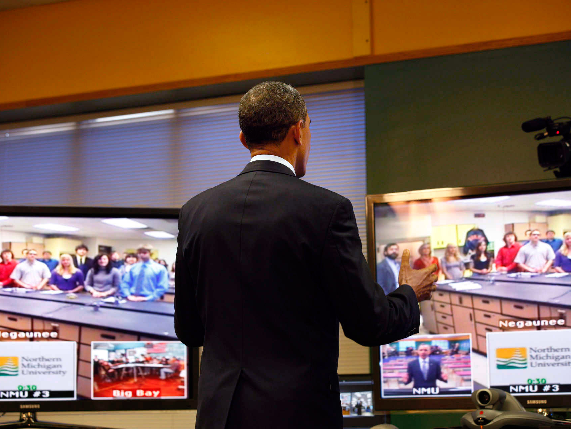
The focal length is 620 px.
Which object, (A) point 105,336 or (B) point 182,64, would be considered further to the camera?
(B) point 182,64

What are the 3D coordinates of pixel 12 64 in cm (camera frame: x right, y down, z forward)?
(-194, -107, 437)

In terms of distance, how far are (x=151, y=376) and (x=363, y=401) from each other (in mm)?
898

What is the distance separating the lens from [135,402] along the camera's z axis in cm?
254

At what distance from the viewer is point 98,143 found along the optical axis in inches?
179

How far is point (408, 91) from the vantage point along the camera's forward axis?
11.7 feet

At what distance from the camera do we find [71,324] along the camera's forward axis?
2.58 metres

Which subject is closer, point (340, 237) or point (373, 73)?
point (340, 237)

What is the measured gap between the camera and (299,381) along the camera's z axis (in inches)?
50.5

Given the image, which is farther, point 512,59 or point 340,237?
point 512,59

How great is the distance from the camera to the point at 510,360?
7.41ft

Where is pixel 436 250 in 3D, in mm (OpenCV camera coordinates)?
(589, 142, 2412)

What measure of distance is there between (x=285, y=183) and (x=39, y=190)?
3747 millimetres

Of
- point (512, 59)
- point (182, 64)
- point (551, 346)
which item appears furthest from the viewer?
point (182, 64)

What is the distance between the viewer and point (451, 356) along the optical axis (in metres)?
2.33

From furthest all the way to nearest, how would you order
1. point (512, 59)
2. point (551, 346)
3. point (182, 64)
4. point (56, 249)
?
1. point (182, 64)
2. point (512, 59)
3. point (56, 249)
4. point (551, 346)

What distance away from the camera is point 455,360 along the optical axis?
2321mm

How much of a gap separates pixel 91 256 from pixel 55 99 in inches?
80.7

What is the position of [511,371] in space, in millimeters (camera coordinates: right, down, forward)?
(823, 570, 2250)

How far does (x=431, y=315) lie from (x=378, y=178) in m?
1.31

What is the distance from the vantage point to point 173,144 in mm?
4379

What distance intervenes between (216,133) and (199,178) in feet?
1.10

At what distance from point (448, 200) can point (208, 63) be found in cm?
211
